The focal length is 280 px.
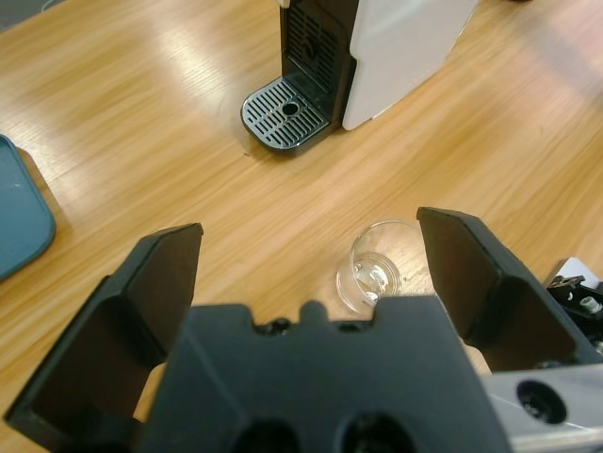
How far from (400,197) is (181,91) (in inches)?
11.59

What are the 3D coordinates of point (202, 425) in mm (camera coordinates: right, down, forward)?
(-15, 26, 41)

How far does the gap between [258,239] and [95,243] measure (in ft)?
0.53

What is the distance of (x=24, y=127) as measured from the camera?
0.31 metres

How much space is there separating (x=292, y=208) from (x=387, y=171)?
12.2cm

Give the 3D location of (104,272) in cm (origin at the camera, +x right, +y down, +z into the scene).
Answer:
(-19.9, 2.7, 27.2)

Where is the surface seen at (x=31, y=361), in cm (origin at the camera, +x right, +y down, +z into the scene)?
(-24.9, 10.5, 24.4)

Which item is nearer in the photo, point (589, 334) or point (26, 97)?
point (589, 334)

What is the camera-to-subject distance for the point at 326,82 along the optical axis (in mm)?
276

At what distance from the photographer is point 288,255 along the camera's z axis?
0.956ft

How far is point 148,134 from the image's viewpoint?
0.32 metres

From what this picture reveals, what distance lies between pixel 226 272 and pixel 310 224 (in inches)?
3.97

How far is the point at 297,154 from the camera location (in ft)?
1.04

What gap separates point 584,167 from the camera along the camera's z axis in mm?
352

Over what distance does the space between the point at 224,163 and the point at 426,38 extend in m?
0.24

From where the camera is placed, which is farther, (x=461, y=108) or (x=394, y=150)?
(x=461, y=108)

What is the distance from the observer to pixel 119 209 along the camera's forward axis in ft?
0.96

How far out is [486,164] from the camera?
34.2cm

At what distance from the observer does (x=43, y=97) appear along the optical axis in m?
0.32

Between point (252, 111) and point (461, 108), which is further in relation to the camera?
point (461, 108)

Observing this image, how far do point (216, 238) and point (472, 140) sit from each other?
333 mm
